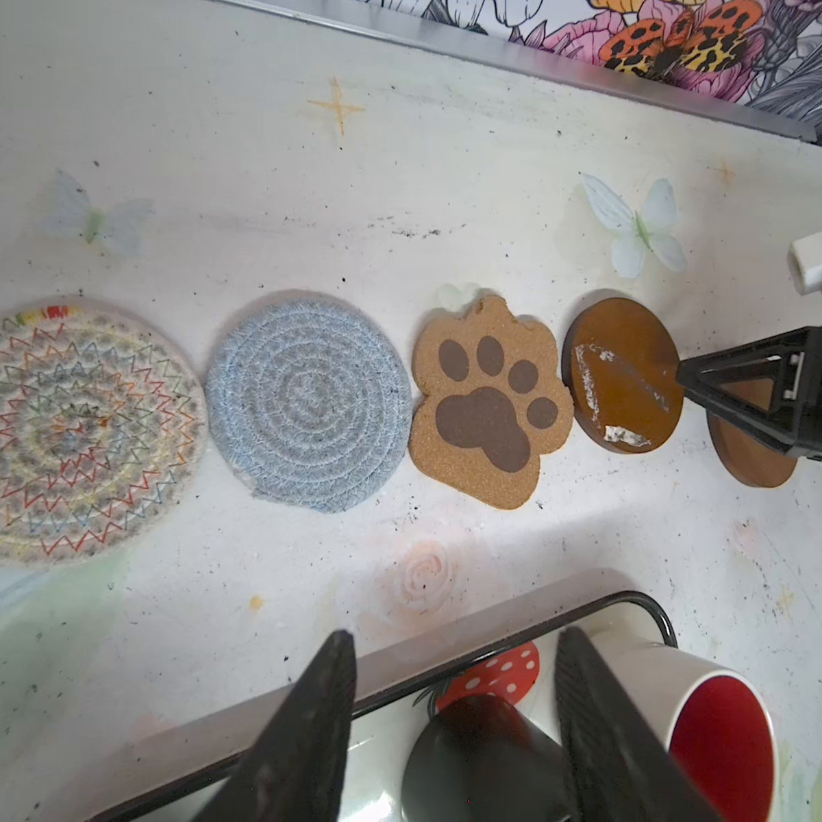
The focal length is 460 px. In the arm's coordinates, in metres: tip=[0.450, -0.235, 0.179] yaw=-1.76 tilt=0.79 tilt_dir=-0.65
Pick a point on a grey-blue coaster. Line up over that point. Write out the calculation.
Grey-blue coaster: at (307, 386)
Where the gripper would land: (322, 570)
Offset right in the image ~ -0.014 m
Offset up in the image ~ 0.089 m
Image right, in the arm's axes = (cos(yaw), sin(yaw)) = (cos(-1.76), sin(-1.76)) = (-0.188, -0.982)
Image up, in the arm's axes = (-sin(yaw), cos(yaw)) = (0.982, -0.188)
Move = offset right * image right + offset up * image up = -0.014 * (-0.188, -0.982) + 0.089 * (0.982, -0.188) = (0.090, -0.003) m
Target = tip + move = (0.450, -0.235) + (0.090, -0.003) = (0.540, -0.238) m
Distance to move = sqrt(0.090**2 + (-0.003)**2) = 0.090 m
Lined up before the move (within 0.02 m)? 0.090 >= 0.02, so no
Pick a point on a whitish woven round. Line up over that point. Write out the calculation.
Whitish woven round: at (47, 432)
Where the gripper would land: (322, 570)
Offset right in the image ~ -0.118 m
Offset up in the image ~ 0.060 m
Image right, in the arm's axes = (cos(yaw), sin(yaw)) = (cos(-1.76), sin(-1.76)) = (-0.188, -0.982)
Image up, in the arm's axes = (-sin(yaw), cos(yaw)) = (0.982, -0.188)
Move = offset right * image right + offset up * image up = -0.118 * (-0.188, -0.982) + 0.060 * (0.982, -0.188) = (0.081, 0.105) m
Target = tip + move = (0.450, -0.235) + (0.081, 0.105) = (0.531, -0.130) m
Distance to move = sqrt(0.081**2 + 0.105**2) = 0.133 m
Lined up before the move (within 0.02 m)? 0.133 >= 0.02, so no
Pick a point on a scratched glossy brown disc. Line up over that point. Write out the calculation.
Scratched glossy brown disc: at (618, 352)
Where the gripper would land: (322, 570)
Offset right in the image ~ 0.200 m
Offset up in the image ~ 0.133 m
Image right, in the arm's axes = (cos(yaw), sin(yaw)) = (cos(-1.76), sin(-1.76)) = (-0.188, -0.982)
Image up, in the arm's axes = (-sin(yaw), cos(yaw)) = (0.982, -0.188)
Move = offset right * image right + offset up * image up = 0.200 * (-0.188, -0.982) + 0.133 * (0.982, -0.188) = (0.093, -0.221) m
Target = tip + move = (0.450, -0.235) + (0.093, -0.221) = (0.543, -0.456) m
Distance to move = sqrt(0.093**2 + (-0.221)**2) = 0.240 m
Lined up before the move (within 0.02 m)? 0.240 >= 0.02, so no
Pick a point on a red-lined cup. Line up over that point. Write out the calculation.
Red-lined cup: at (723, 706)
Where the gripper would land: (322, 570)
Offset right in the image ~ 0.206 m
Offset up in the image ~ -0.070 m
Image right, in the arm's axes = (cos(yaw), sin(yaw)) = (cos(-1.76), sin(-1.76)) = (-0.188, -0.982)
Image up, in the arm's axes = (-sin(yaw), cos(yaw)) = (0.982, -0.188)
Move = offset right * image right + offset up * image up = 0.206 * (-0.188, -0.982) + (-0.070) * (0.982, -0.188) = (-0.107, -0.189) m
Target = tip + move = (0.450, -0.235) + (-0.107, -0.189) = (0.343, -0.424) m
Distance to move = sqrt((-0.107)**2 + (-0.189)**2) = 0.217 m
Lined up before the move (within 0.02 m)? 0.217 >= 0.02, so no
